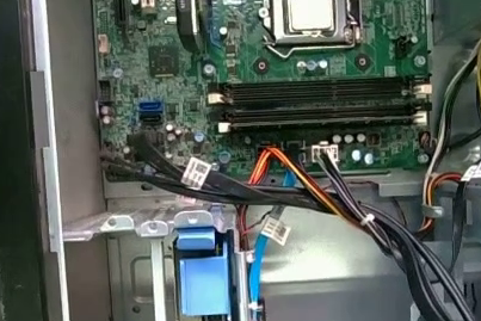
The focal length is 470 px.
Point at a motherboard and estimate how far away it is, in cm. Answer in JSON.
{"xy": [259, 24], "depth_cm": 34.5}
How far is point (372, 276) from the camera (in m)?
0.377
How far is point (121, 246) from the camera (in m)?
0.364
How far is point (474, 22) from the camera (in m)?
0.306
